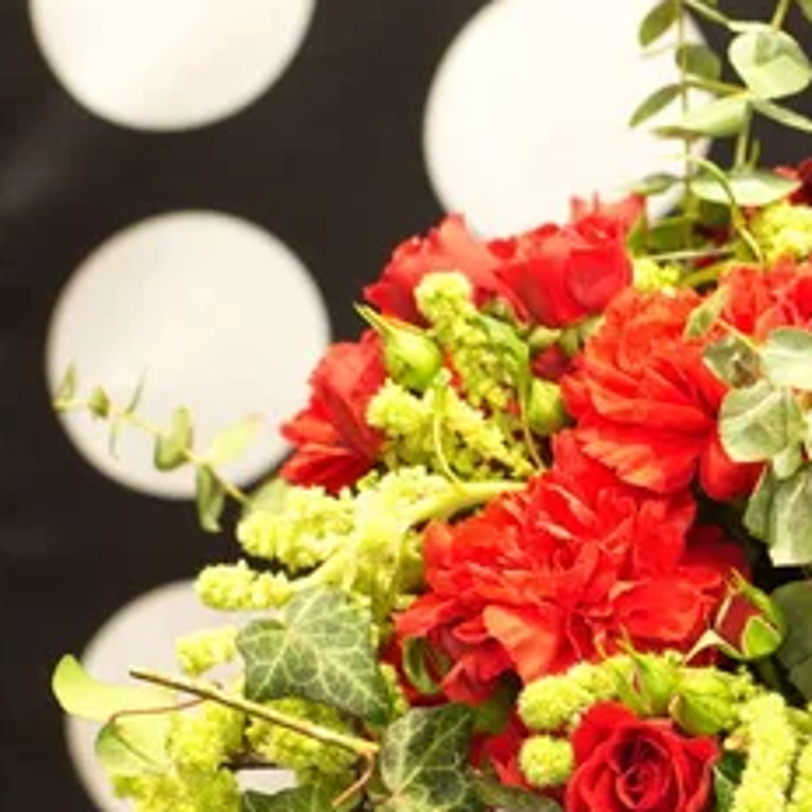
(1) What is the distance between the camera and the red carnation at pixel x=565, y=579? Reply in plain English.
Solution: Along the camera's viewing axis, the red carnation at pixel x=565, y=579 is 63.9 centimeters out.
